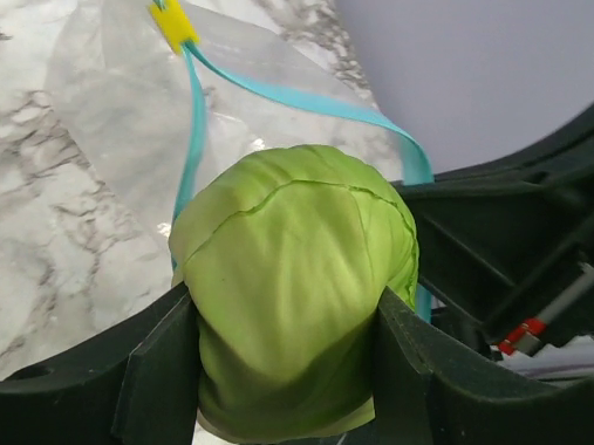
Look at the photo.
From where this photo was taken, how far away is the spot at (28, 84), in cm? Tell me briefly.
The spot at (28, 84) appears at a camera distance of 34.8 cm.

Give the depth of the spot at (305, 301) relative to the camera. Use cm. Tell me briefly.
The spot at (305, 301) has a depth from the camera of 11.3 cm.

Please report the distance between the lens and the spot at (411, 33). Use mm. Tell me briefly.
Relative to the camera, the spot at (411, 33) sits at a depth of 748 mm.

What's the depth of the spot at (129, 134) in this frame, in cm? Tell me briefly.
Along the camera's viewing axis, the spot at (129, 134) is 40.4 cm out.

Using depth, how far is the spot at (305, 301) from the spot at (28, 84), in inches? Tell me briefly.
The Euclidean distance from the spot at (305, 301) to the spot at (28, 84) measures 13.2 in.

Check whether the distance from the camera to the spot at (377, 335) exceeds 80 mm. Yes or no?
Yes

